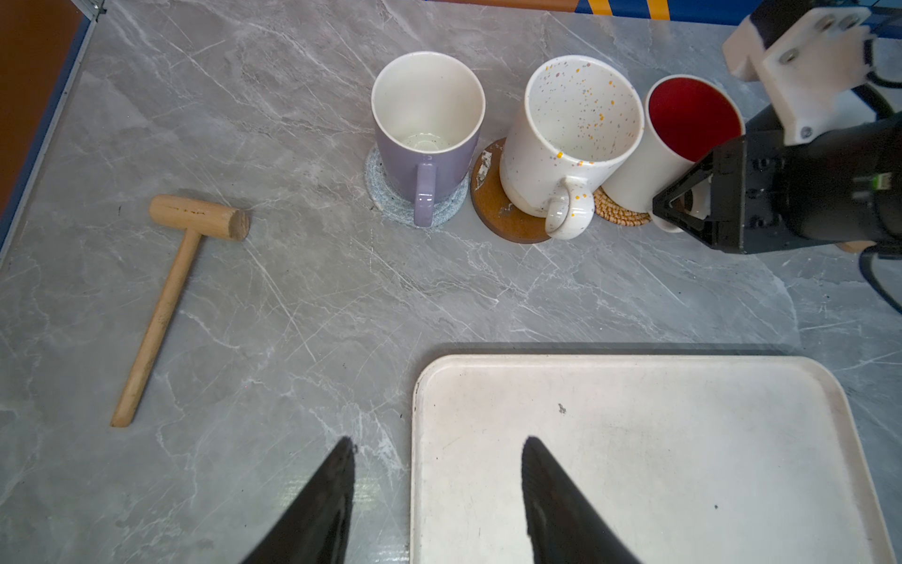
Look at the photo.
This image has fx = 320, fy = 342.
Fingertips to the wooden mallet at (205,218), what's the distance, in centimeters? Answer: 28.5 centimeters.
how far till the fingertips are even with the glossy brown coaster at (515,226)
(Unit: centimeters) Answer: 23.1 centimeters.
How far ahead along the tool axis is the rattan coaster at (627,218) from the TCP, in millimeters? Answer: 251 millimeters.
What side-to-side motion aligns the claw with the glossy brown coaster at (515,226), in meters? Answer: 0.071 meters right.
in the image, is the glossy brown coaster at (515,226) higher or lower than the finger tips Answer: Higher.
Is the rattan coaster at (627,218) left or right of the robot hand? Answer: Right.
